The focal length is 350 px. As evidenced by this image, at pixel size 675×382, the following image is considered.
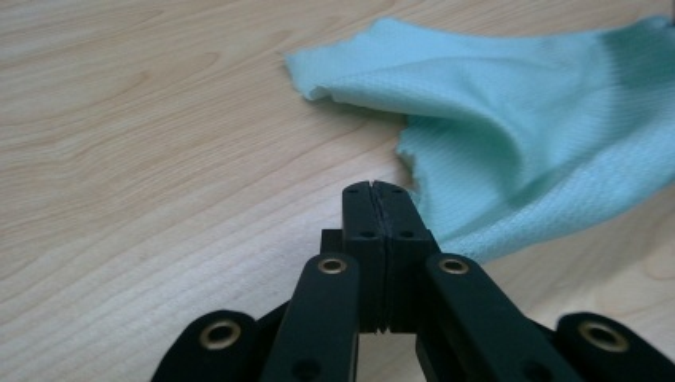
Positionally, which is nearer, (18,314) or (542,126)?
(18,314)

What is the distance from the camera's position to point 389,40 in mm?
219

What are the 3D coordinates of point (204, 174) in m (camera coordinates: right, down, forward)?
(-0.064, -0.008, 0.165)

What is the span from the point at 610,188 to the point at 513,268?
59mm

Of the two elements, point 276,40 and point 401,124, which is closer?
point 401,124

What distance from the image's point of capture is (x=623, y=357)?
52 mm

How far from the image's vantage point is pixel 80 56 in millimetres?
209

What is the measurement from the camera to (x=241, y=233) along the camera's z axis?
0.488 feet

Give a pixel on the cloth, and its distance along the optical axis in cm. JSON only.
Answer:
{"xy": [510, 120], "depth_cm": 17.0}

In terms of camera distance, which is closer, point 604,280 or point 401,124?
point 604,280

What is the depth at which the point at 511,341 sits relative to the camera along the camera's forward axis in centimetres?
5.2

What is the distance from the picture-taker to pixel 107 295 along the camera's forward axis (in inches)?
5.22

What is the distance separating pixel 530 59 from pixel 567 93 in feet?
0.10

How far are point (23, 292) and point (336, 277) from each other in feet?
0.45

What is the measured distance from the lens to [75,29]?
223 mm

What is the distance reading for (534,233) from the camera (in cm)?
9.6

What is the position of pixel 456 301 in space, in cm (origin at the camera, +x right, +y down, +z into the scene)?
(2.1, 2.0, 6.2)

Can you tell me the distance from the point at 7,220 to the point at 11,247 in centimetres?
1.5
